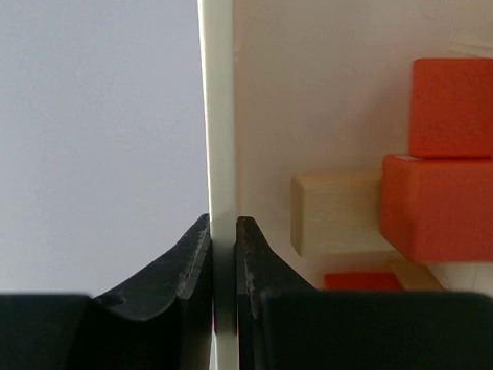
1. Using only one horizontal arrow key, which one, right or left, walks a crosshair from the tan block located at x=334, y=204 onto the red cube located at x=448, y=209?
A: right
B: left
A
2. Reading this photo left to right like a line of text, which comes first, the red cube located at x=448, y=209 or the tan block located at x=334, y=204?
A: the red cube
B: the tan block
B
